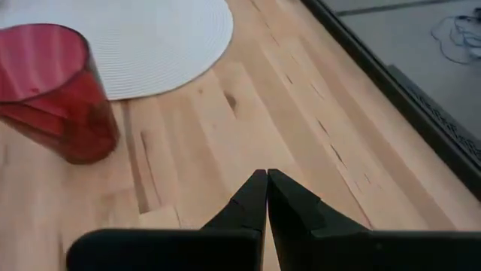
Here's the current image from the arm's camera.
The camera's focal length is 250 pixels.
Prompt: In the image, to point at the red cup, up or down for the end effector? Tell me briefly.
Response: Up from the camera's view.

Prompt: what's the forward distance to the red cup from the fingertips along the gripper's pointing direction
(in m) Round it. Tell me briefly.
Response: 0.08 m ahead.

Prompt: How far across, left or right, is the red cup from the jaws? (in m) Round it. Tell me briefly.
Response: 0.15 m left or so.

